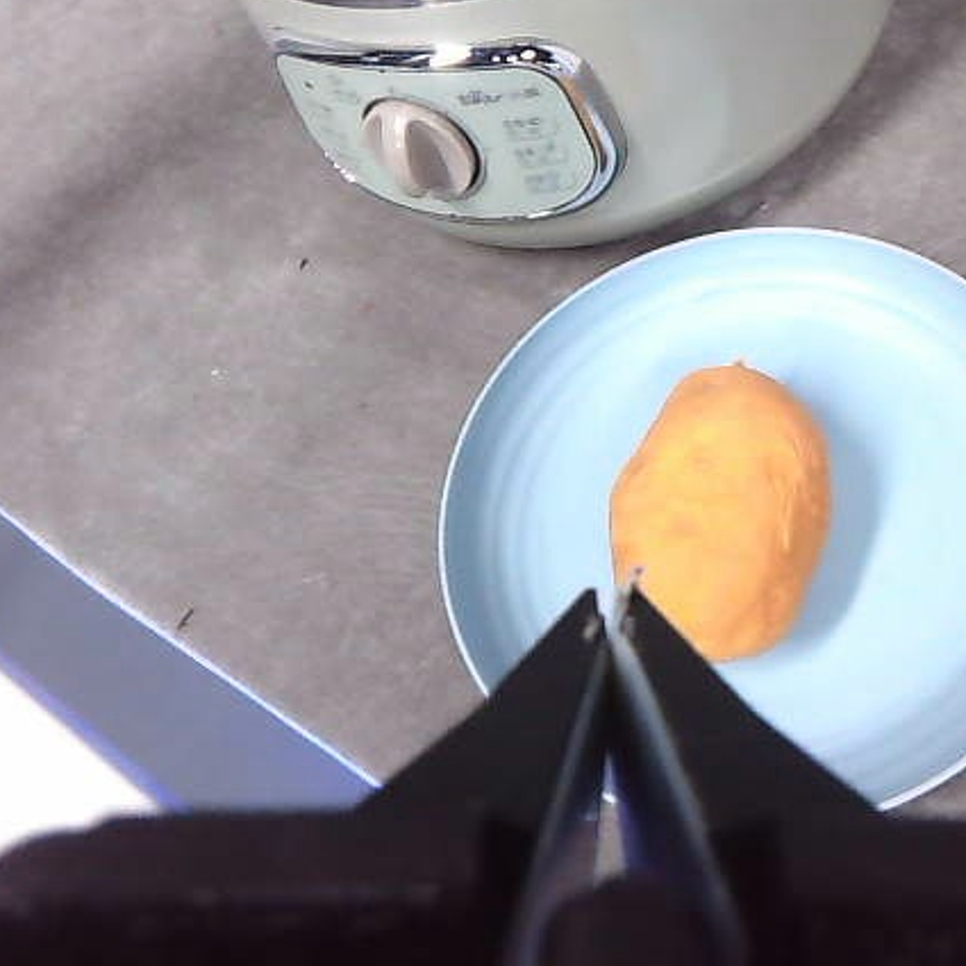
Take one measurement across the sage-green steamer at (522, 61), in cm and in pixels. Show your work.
Real size ≈ 20.8 cm
Opposite edges: (276, 61), (862, 61)
Apparent size = 862 - 276 = 586 px
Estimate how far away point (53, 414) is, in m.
0.451
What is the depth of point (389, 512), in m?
0.382
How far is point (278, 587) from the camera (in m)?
0.379
